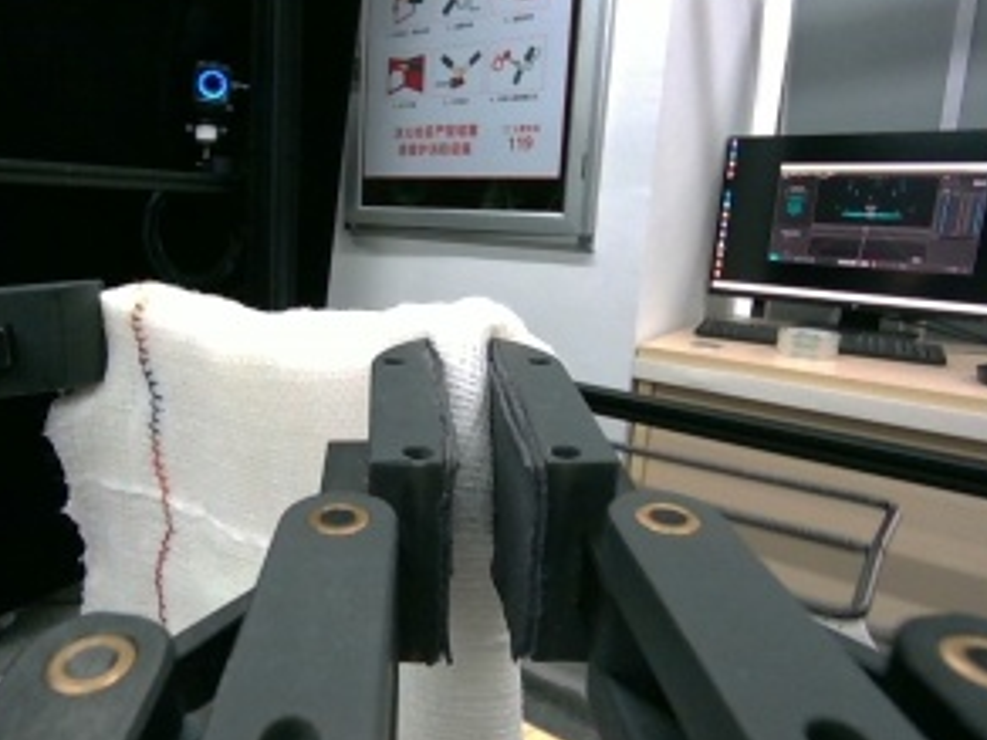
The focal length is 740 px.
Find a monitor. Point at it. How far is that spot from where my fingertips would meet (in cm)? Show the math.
Where the fingertips would meet: pixel (455, 397), depth ~ 11.2 cm
Monitor: pixel (880, 224), depth ~ 147.7 cm
Forward = object depth - fingertip depth = 147.7 - 11.2 = 136.5 cm
Right of the fingertips ~ 97.0 cm
Down from the fingertips ~ -26.9 cm
Distance = sqrt(forward**2 + right**2 + down**2) = sqrt(136.5**2 + 97.0**2 + (-26.9)**2) = 169.6 cm
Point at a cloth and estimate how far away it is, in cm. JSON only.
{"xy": [190, 440], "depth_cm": 16.7}
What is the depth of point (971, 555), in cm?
114.4
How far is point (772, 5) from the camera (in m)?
1.74
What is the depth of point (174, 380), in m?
0.17
